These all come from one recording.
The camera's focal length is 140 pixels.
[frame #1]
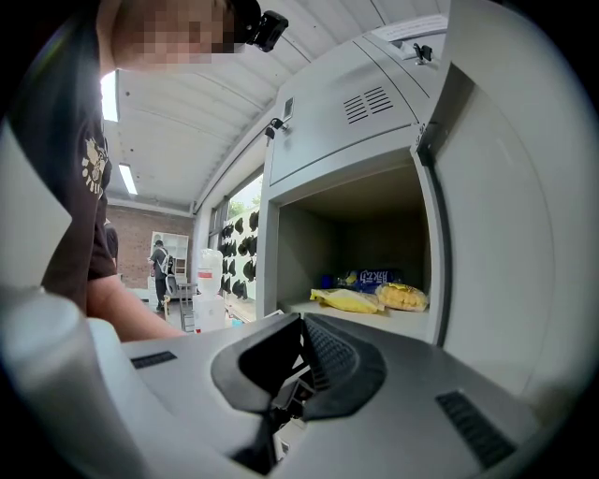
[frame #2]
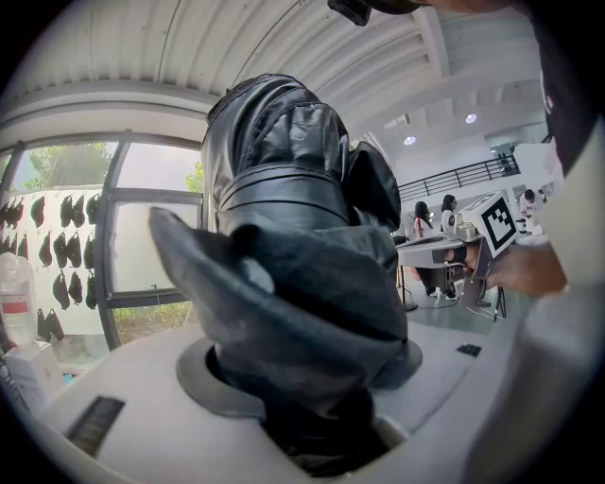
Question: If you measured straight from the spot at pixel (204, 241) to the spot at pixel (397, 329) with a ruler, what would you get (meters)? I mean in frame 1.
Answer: The distance is about 3.90 m.

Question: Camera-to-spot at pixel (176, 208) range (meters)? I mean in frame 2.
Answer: I'd estimate 1.03 m.

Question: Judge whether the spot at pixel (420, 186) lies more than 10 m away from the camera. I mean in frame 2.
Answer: no

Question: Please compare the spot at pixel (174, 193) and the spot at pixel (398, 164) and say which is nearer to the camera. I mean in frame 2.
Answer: The spot at pixel (174, 193) is nearer the lens.

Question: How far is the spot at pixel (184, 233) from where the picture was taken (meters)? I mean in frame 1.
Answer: Roughly 3.41 m.

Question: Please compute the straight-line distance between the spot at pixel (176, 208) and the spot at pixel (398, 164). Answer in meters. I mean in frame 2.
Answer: I get 8.32 m.

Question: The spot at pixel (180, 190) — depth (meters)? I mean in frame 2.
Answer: 1.07 m from the camera.

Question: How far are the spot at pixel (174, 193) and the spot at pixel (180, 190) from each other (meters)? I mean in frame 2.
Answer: Somewhere around 0.09 m.

